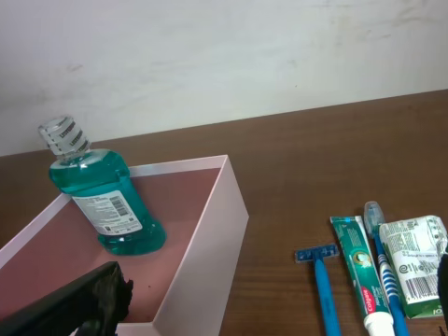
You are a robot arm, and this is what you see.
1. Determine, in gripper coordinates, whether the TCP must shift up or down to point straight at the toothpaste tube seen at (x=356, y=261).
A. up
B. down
B
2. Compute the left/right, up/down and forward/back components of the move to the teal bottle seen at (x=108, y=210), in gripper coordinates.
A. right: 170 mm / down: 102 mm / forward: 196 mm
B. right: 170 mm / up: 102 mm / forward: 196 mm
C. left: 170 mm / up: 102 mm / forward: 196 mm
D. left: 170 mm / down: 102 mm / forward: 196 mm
D
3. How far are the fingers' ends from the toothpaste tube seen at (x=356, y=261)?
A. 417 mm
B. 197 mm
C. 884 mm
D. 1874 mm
B
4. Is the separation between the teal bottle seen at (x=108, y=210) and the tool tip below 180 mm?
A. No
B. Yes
A
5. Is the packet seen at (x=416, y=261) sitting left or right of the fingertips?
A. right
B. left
A
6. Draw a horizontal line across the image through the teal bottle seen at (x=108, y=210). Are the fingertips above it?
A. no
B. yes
A
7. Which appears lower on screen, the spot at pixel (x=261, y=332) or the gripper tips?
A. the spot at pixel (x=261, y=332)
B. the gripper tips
A
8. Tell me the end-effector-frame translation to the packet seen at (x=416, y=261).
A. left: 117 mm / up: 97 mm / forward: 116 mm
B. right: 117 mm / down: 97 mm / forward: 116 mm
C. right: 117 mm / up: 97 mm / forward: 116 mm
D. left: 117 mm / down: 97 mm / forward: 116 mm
B
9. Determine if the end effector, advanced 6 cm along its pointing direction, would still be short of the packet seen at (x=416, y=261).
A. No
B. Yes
B
